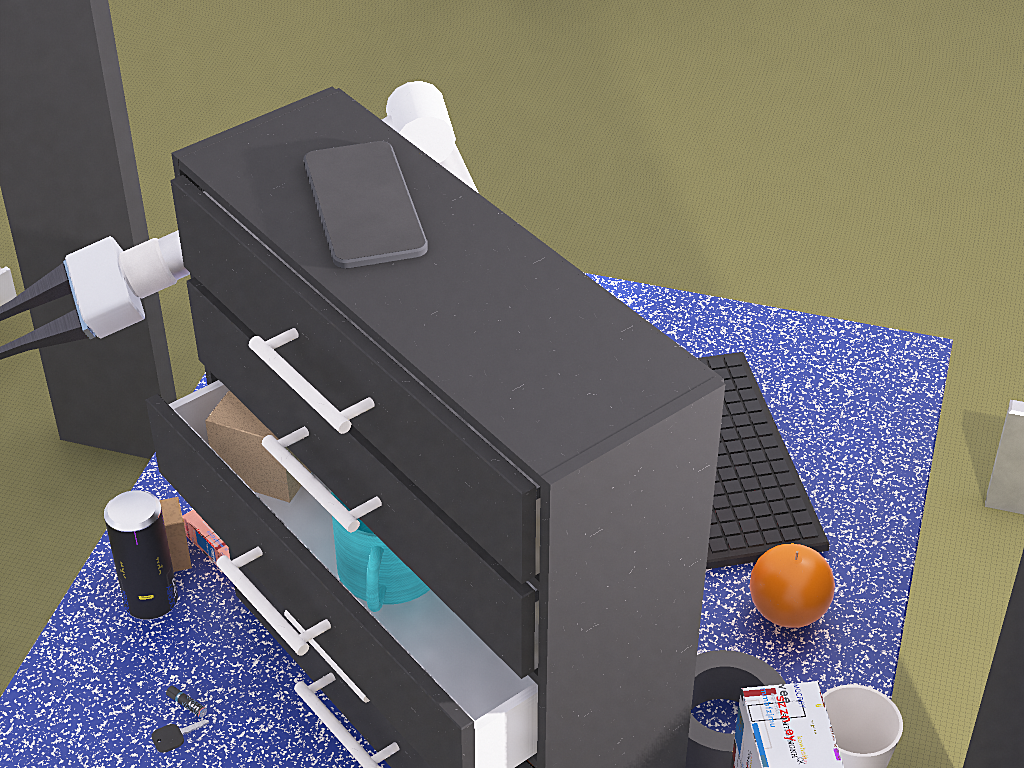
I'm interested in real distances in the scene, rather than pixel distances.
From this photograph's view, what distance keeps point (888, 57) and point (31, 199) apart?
83.38 inches

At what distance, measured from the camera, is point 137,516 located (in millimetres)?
1675

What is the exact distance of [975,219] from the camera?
143.53 inches

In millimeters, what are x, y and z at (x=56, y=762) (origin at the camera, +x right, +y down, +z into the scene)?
(-414, 344, 1632)

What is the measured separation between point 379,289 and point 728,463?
0.686 m

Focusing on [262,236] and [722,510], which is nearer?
[262,236]

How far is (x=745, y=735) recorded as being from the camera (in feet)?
4.846

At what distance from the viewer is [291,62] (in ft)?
13.414

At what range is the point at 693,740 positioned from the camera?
5.218ft

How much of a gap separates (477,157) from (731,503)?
207.2 cm

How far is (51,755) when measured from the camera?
163.8 cm

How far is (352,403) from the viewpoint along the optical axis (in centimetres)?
133.0

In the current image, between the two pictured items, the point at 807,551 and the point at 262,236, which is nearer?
the point at 262,236

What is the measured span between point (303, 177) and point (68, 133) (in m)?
1.386

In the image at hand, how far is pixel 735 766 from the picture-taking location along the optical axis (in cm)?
153.0

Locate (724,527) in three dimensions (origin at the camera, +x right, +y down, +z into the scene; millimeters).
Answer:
(216, 146, 1824)

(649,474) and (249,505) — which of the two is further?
(249,505)
